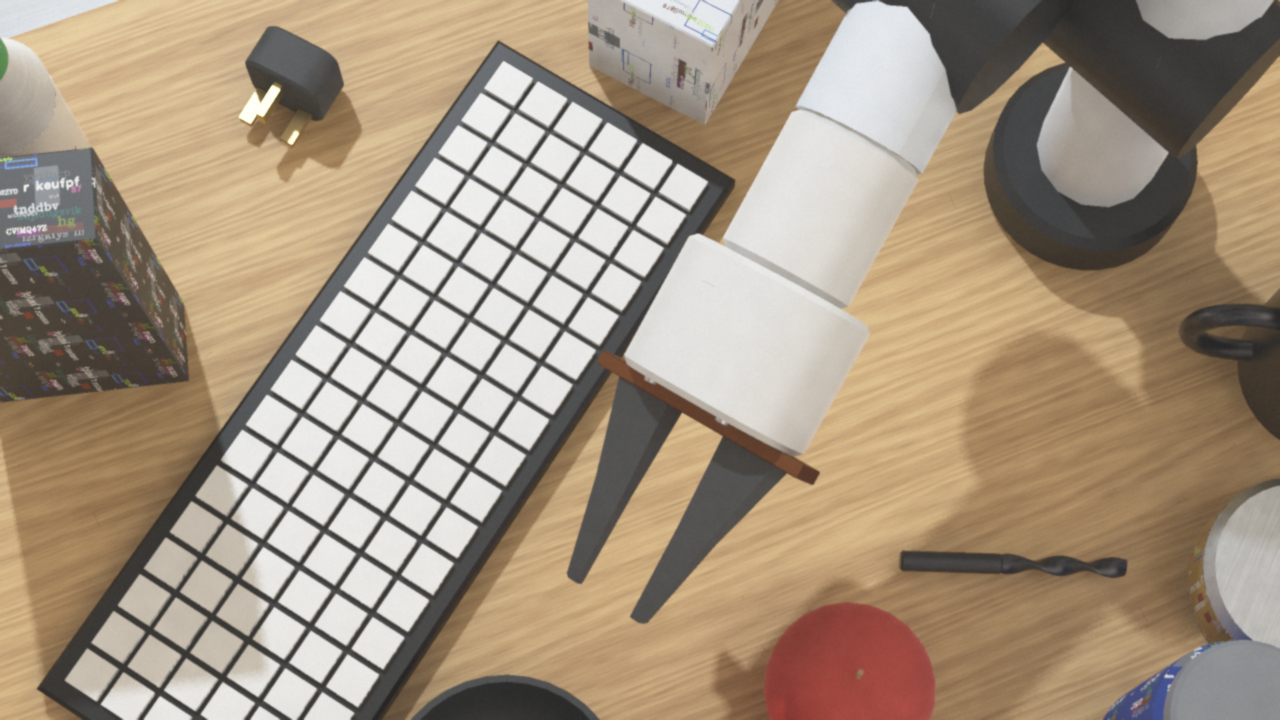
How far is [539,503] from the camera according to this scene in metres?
0.978

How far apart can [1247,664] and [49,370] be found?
0.510 meters

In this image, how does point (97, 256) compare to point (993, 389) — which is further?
point (993, 389)

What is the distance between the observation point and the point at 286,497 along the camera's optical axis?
960 mm

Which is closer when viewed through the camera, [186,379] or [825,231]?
[825,231]

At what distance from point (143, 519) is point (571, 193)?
0.786 feet

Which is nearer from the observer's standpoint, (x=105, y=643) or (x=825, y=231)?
(x=825, y=231)

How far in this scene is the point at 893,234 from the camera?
101.7 centimetres

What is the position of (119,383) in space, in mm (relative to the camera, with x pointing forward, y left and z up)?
(982, 231, -10)

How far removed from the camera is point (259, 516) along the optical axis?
0.957m

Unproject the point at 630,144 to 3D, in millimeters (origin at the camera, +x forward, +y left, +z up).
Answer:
(1010, 4, 99)

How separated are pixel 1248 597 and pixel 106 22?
1.909 feet

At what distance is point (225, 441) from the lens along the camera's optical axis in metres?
0.970

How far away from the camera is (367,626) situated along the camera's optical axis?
94.4 centimetres

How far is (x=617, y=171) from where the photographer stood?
100.9 centimetres

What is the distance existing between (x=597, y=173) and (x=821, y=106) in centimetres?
20.7

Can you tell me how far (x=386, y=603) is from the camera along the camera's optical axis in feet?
3.107

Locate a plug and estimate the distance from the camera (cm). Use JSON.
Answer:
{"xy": [290, 81], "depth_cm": 99.4}
